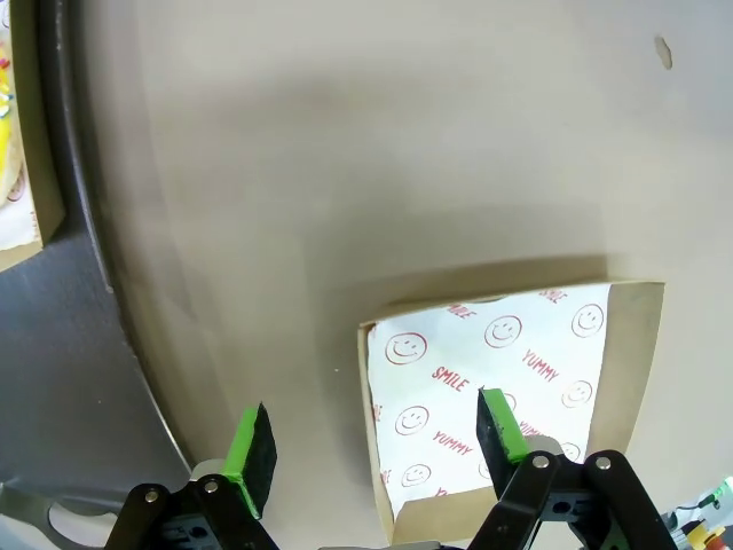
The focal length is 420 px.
Between the point at (x=601, y=353) and the point at (x=648, y=198), the one lying at greater depth is the point at (x=601, y=353).
The point at (x=685, y=476) sits 24 cm from the camera.
The Euclidean distance from the point at (x=648, y=198) to the point at (x=685, y=476) measures 24 cm.
